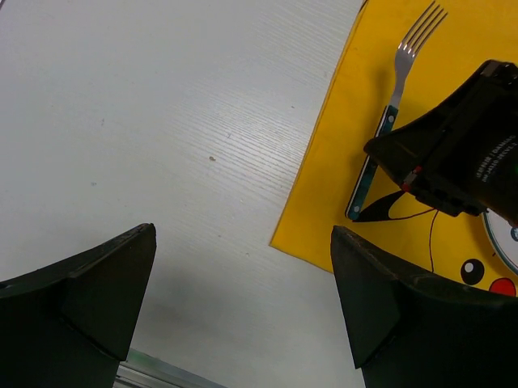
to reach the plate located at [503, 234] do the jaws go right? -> yes
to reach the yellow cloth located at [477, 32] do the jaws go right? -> yes
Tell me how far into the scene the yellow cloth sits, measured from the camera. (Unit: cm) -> 35.8 cm
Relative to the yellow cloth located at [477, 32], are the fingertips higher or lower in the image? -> lower
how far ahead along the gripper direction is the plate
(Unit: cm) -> 11.0 cm
